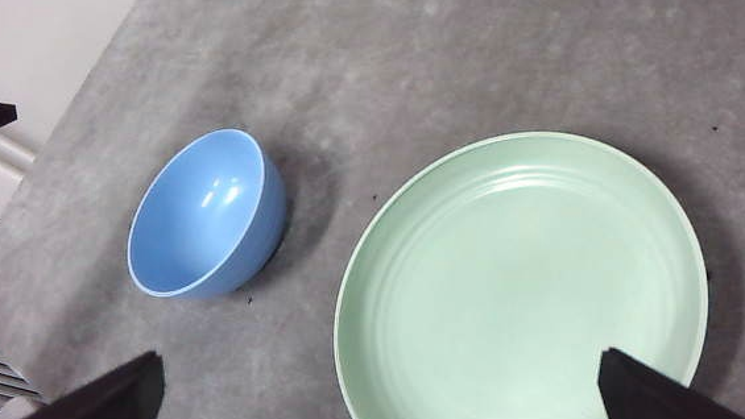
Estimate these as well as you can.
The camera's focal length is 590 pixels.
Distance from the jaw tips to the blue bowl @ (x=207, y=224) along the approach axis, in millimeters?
About 357 millimeters, forward only.
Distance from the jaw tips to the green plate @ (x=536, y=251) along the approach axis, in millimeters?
About 201 millimeters, forward only.
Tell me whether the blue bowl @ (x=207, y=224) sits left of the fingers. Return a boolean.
True
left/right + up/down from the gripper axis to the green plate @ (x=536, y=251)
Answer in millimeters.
Move the gripper 86 millimeters to the right and 61 millimeters down.
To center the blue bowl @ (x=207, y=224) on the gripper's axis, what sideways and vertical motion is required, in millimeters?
To line the gripper up with the blue bowl @ (x=207, y=224) in its own frame, it should move 144 millimeters to the left and 105 millimeters down.
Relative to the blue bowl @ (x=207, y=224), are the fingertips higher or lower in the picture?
The fingertips are lower in the picture.
